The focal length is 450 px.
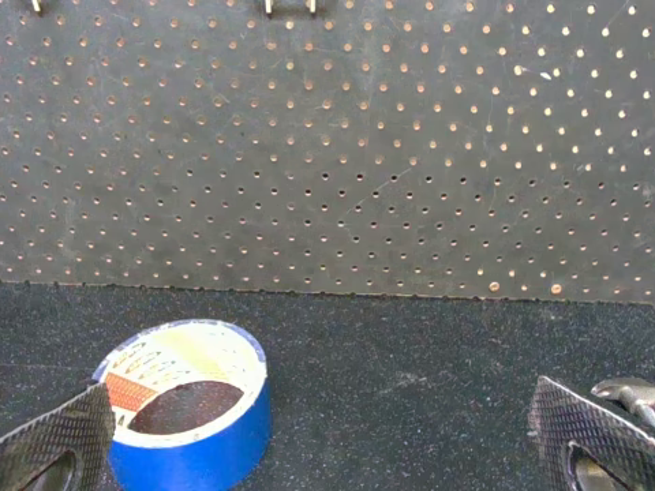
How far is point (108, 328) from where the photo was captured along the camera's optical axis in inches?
13.39

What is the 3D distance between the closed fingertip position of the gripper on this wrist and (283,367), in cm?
21.9

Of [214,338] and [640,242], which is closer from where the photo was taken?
[214,338]

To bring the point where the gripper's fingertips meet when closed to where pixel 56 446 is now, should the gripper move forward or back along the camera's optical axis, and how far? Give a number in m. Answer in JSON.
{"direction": "back", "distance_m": 0.023}

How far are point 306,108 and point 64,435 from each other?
10.78 inches

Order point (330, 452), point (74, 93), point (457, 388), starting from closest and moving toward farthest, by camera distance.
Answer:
point (330, 452)
point (457, 388)
point (74, 93)

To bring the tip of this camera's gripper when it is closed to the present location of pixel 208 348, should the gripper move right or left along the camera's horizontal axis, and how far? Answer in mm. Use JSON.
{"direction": "left", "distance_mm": 74}

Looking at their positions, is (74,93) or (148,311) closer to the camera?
(74,93)

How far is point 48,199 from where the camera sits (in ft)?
1.157

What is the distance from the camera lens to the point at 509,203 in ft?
1.120

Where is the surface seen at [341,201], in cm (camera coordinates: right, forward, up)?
(1.1, 34.5, 3.4)

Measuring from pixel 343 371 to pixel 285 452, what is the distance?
7.1 cm

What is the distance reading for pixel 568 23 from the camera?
0.289m

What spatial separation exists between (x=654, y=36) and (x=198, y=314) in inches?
14.69

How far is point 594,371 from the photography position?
311mm

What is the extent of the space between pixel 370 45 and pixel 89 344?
29.0 centimetres

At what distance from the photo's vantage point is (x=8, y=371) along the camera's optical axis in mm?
299

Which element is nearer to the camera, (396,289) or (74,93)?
(74,93)

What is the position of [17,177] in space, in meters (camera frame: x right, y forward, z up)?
(-0.244, 0.346, 0.053)

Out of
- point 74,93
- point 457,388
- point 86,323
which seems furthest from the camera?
point 86,323

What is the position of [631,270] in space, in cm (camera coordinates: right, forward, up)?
(24.6, 36.2, -2.1)

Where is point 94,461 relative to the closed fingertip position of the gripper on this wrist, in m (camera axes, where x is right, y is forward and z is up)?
(-0.046, -0.011, -0.012)

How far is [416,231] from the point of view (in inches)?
13.94

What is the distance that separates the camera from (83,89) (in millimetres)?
316

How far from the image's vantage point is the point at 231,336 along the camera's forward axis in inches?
10.44

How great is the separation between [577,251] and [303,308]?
224 millimetres

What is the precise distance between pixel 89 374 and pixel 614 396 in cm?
34.6
